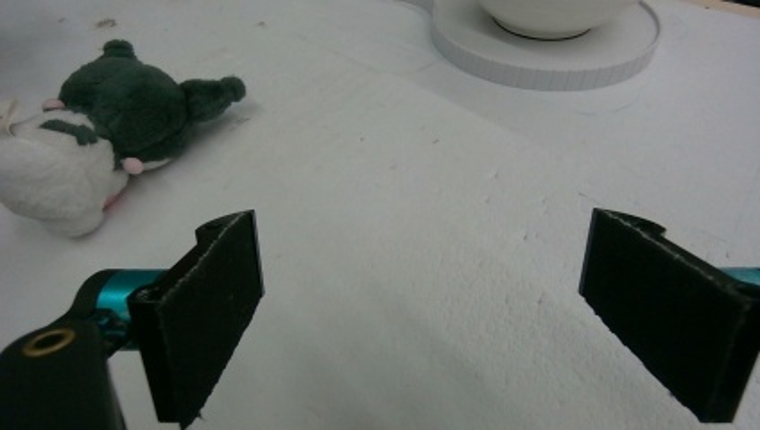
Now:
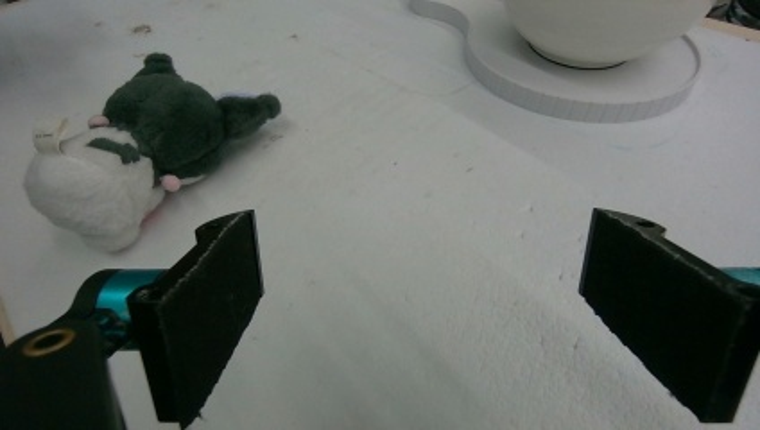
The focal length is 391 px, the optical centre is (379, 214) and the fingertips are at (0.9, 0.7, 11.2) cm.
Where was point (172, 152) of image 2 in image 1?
[132, 134]
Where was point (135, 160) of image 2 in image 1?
[92, 142]
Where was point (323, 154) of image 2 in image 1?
[290, 134]
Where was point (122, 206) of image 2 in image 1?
[80, 188]
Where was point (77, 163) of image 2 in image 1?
[30, 145]
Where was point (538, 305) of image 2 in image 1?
[503, 265]
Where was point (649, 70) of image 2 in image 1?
[611, 37]
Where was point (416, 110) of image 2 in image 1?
[383, 87]
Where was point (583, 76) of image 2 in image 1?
[547, 46]
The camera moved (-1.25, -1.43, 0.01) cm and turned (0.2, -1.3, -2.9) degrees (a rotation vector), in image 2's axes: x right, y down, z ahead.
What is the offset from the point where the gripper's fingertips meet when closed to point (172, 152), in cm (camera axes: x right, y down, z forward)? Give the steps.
Same point in image 1: (132, 134)
Lens distortion: small
With the camera's turn undone = (132, 134) rotated by (-0.2, 1.3, 2.9) degrees = (149, 125)
Shift in y = 125 - 152 = -27 px
Pixels from centre = 125 - 214 = -89 px
Depth = (focal length * move down - pixels from centre * move ahead) / shift = (391 * (-1.43) - (-89) * 0.01) / (-27) = (-559.13 - (-0.89)) / (-27) = -558.24 / (-27) = 20.7 cm
Right of the camera = (x - centre x) * depth / focal length = (172 - 379) * 20.7 / 391 = -11.0 cm
Down from the camera = (y - centre y) * depth / focal length = (152 - 214) * 20.7 / 391 = -3.3 cm
From the fingertips = (right, down, depth) - fingertips = (-11.0, -3.3, 20.7) - (0.9, 0.7, 11.2) = (-11.9, -4.0, 9.5) cm
If I closed now, would that point be between the fingertips? no
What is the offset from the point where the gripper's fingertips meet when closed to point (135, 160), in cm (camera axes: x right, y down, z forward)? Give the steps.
Same point in image 1: (92, 142)
Lens distortion: small
With the camera's turn undone = (92, 142) rotated by (-0.2, 1.3, 2.9) degrees = (109, 131)
Shift in y = 131 - 160 = -29 px
Pixels from centre = 131 - 214 = -83 px
Depth = (focal length * move down - pixels from centre * move ahead) / shift = (391 * (-1.43) - (-83) * 0.01) / (-29) = (-559.13 - (-0.83)) / (-29) = -558.3 / (-29) = 19.3 cm
Right of the camera = (x - centre x) * depth / focal length = (135 - 379) * 19.3 / 391 = -12.0 cm
Down from the camera = (y - centre y) * depth / focal length = (160 - 214) * 19.3 / 391 = -2.7 cm
From the fingertips = (right, down, depth) - fingertips = (-12.0, -2.7, 19.3) - (0.9, 0.7, 11.2) = (-12.9, -3.4, 8.1) cm
If I closed now, would that point be between the fingertips? no
